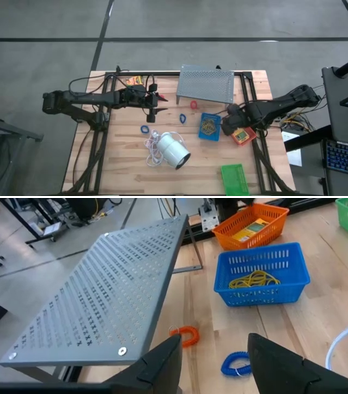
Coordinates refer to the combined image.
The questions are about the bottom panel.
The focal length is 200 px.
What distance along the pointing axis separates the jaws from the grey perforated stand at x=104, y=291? 19.6 centimetres
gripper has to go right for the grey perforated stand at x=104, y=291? no
